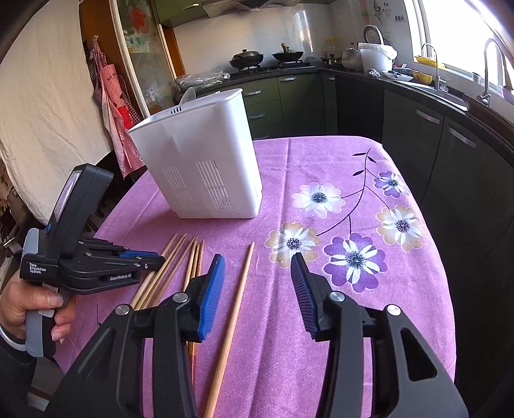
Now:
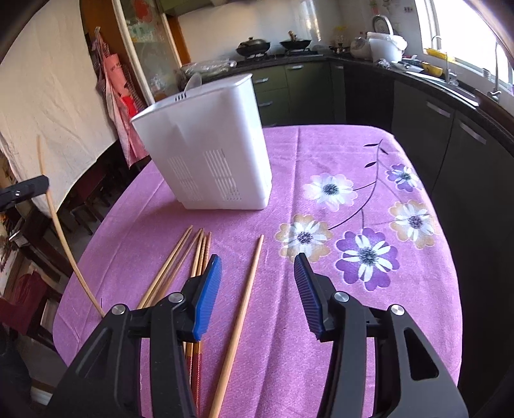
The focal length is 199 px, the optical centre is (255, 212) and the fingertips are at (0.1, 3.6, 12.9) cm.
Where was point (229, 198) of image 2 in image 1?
[222, 208]
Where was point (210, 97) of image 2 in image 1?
[203, 111]
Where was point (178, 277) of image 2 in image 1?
[173, 283]
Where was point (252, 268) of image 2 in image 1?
[243, 273]
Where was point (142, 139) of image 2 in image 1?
[138, 150]
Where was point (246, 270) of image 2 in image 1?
[238, 275]
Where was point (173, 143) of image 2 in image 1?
[169, 154]
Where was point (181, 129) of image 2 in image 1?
[176, 140]
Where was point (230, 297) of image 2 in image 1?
[223, 301]
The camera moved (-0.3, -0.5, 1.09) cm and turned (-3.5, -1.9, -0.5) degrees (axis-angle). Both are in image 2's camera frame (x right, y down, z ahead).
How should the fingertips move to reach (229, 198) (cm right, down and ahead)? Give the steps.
Match in image 1: (222, 208)
Lens distortion: small
With the camera's turn undone = (222, 208) rotated by (3.5, 1.9, 0.5) degrees = (229, 196)
Shift in y = 196 - 198 = -2 px, too small to triangulate
Depth by eye ≈ 25.0 cm
Right of the camera = (x - centre x) · depth / focal length = (229 - 255) · 25.0 / 199 = -3.3 cm
Down from the camera = (y - centre y) · depth / focal length = (198 - 212) · 25.0 / 199 = -1.8 cm
From the fingertips = (right, down, depth) - fingertips = (-3.3, -1.8, 25.0) - (0.1, 3.6, 12.9) = (-3.4, -5.4, 12.1) cm
If I closed now, would that point be between the fingertips? no
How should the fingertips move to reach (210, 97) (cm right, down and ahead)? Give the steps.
Match in image 1: (203, 111)
Lens distortion: too large to triangulate
Depth by eye ≈ 14.8 cm
Right of the camera ≈ -3.9 cm
Down from the camera ≈ -9.9 cm
From the fingertips = (right, down, depth) - fingertips = (-3.9, -9.9, 14.8) - (0.1, 3.6, 12.9) = (-4.0, -13.5, 1.9) cm
If I closed now, would that point be between the fingertips? no
